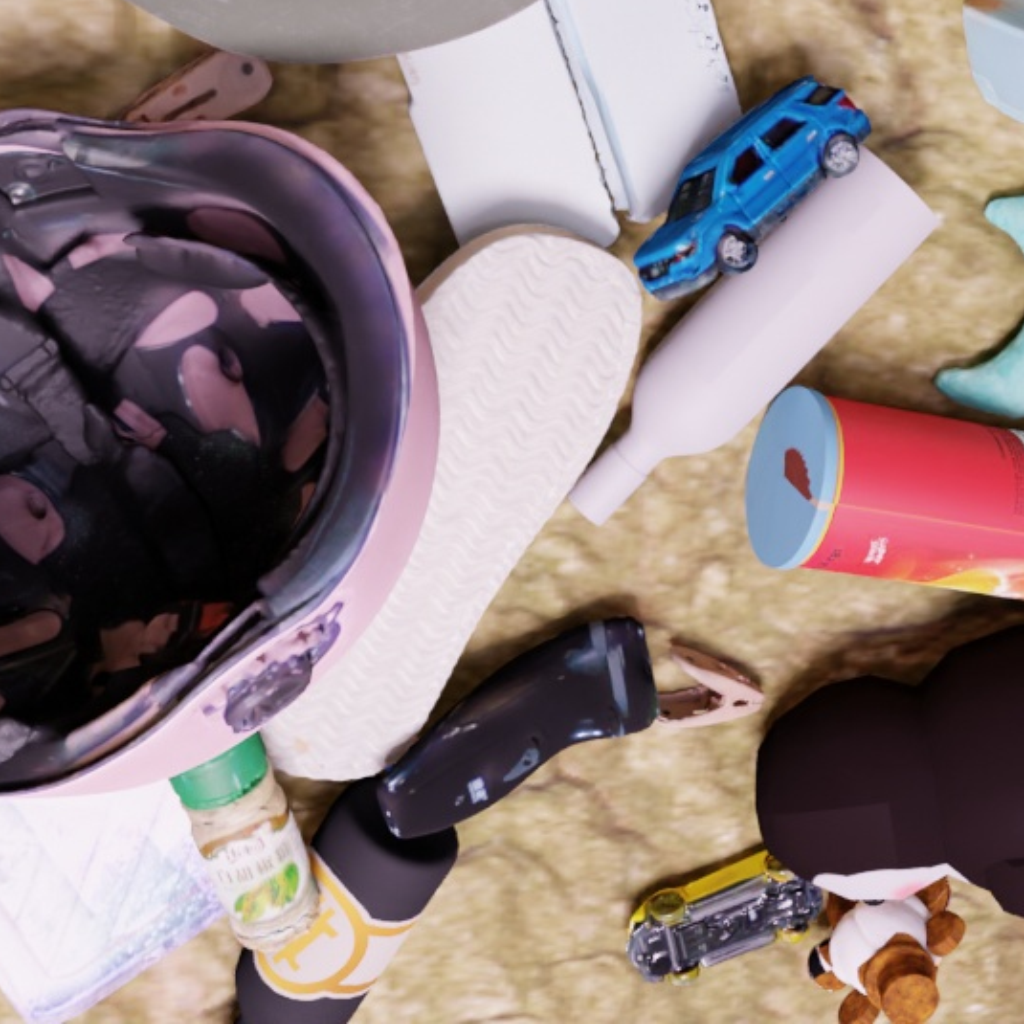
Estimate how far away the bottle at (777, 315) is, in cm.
75.7
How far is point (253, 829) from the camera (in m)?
0.69
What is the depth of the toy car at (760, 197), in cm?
71.3
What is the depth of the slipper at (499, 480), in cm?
73.4
